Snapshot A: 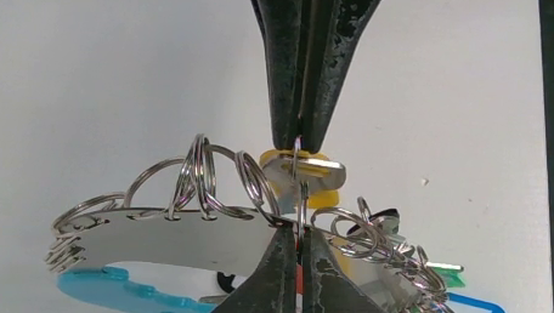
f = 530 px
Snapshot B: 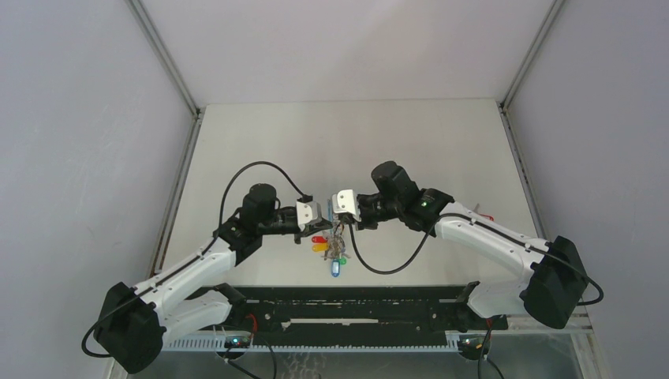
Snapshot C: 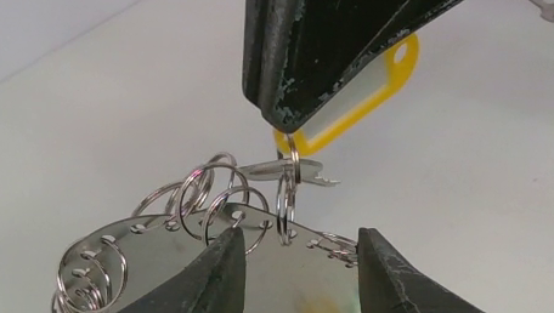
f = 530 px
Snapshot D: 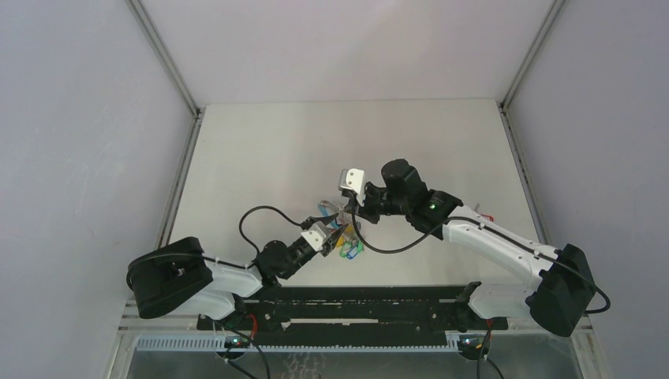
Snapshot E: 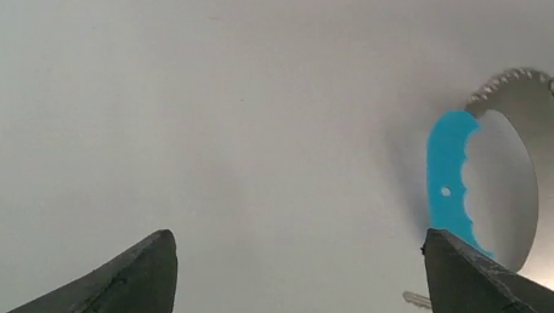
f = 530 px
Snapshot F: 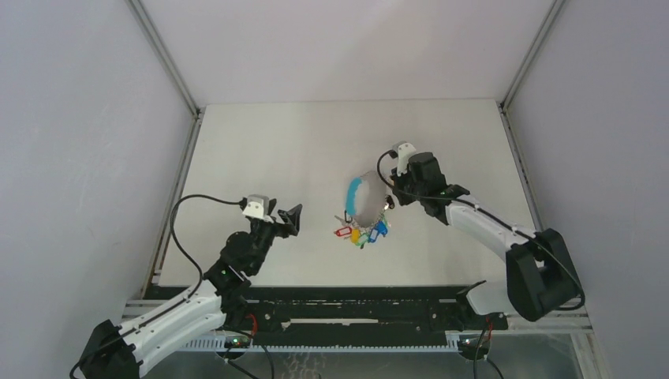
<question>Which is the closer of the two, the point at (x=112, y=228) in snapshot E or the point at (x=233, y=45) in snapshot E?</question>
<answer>point at (x=112, y=228) in snapshot E</answer>
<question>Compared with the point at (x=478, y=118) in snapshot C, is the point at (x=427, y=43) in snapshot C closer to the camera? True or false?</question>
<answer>false</answer>
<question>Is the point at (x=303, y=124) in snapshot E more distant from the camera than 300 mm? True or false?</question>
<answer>true</answer>
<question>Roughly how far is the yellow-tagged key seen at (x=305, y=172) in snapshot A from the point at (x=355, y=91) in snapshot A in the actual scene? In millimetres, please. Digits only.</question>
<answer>212</answer>
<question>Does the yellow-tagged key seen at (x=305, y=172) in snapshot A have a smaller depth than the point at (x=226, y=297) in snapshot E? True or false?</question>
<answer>true</answer>
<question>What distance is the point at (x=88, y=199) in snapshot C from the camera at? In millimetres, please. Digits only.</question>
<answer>425</answer>
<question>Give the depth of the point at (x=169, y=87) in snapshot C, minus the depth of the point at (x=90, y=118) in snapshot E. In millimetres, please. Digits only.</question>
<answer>137</answer>
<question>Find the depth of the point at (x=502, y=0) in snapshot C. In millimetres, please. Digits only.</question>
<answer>508</answer>
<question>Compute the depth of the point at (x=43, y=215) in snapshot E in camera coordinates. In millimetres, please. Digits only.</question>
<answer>330</answer>
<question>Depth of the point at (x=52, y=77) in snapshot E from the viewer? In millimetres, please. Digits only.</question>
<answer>415</answer>
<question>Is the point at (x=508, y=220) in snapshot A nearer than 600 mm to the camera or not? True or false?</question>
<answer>true</answer>
